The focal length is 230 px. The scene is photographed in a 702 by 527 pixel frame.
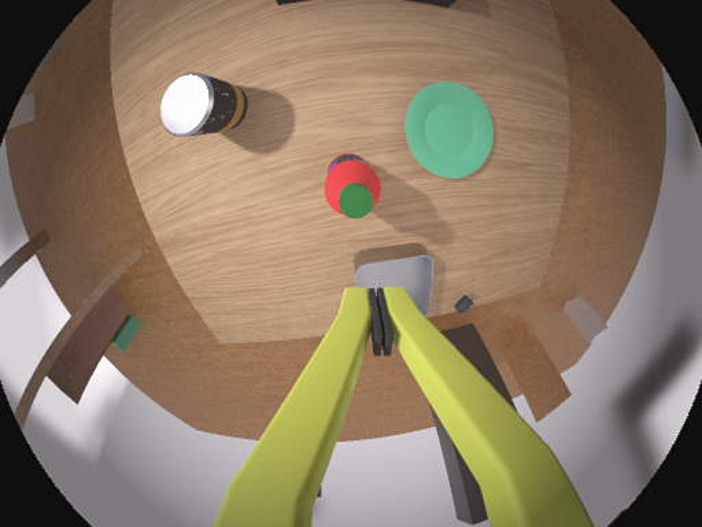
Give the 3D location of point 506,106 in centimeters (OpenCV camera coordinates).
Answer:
(25.5, -25.7, 25.3)

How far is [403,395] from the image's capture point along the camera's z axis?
89.68 inches

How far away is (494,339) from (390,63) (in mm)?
2319

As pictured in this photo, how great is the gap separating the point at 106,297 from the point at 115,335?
366mm

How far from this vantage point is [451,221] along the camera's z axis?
36.6 centimetres

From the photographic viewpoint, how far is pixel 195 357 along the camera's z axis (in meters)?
1.747

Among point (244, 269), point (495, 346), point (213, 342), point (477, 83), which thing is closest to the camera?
point (477, 83)

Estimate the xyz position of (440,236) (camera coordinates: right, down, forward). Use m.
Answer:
(0.157, -0.047, 0.380)

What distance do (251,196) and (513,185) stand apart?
452 mm

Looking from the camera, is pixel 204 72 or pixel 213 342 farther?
pixel 213 342

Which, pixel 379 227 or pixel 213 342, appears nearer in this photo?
pixel 379 227

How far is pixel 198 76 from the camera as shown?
13.9cm

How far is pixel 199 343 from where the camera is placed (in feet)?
5.337

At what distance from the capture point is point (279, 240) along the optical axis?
1.204ft

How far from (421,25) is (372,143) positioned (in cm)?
21.2

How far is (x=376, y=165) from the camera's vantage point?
0.311 metres

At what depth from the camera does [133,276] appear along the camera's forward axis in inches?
47.92
